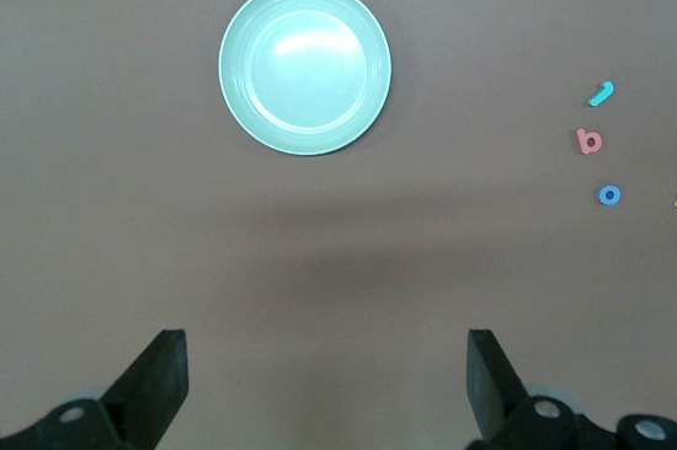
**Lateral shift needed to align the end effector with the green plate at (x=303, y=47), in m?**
0.055 m left.

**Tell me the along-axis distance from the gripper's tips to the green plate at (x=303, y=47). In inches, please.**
Around 16.1 in.

